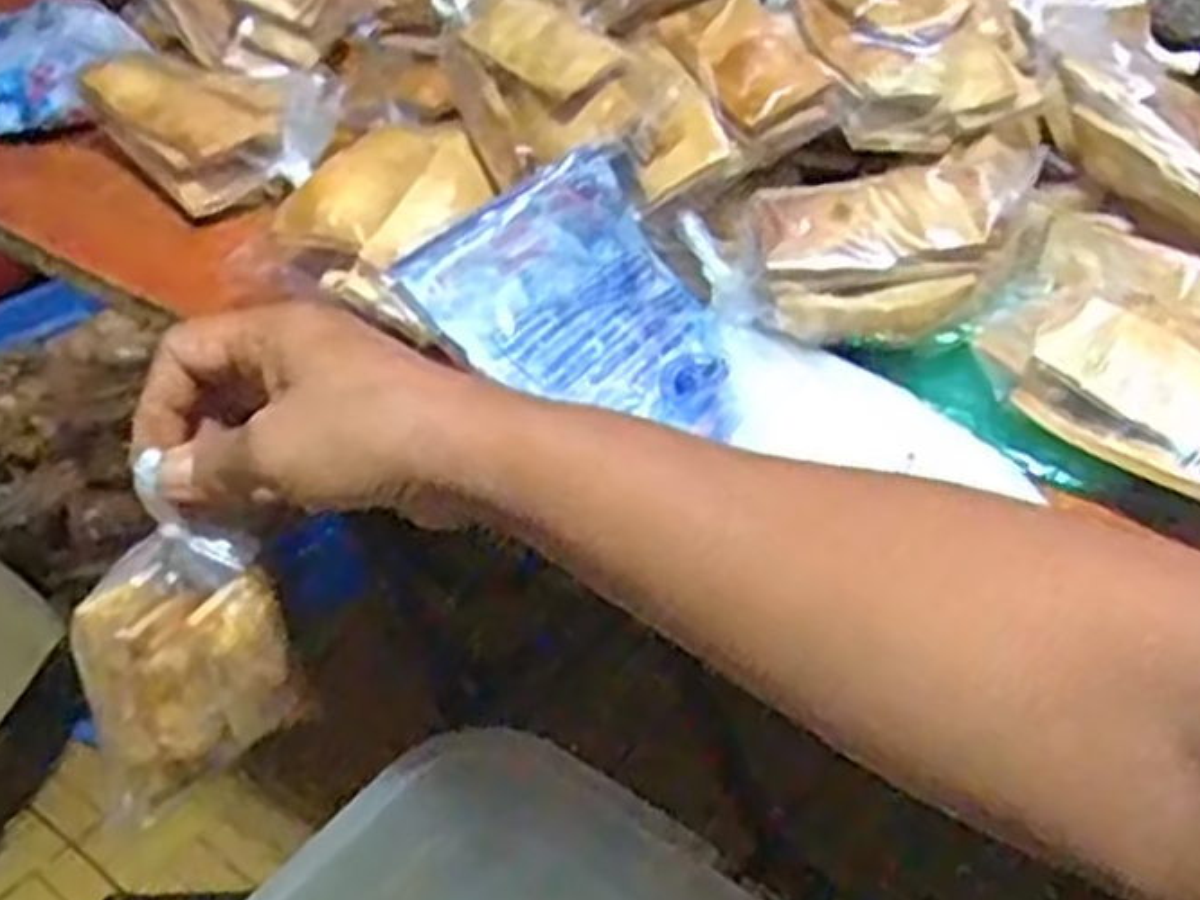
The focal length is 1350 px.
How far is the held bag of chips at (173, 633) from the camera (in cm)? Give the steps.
Endpoints: (141, 452), (236, 761)
Physical span ~ 11.8 cm
Span in the image = sqrt((236 - 141)**2 + (761 - 452)**2) = 323 px
Distance from the camera = focal length * physical span / span in the image = 1350 * 11.8 / 323 = 49.3 cm
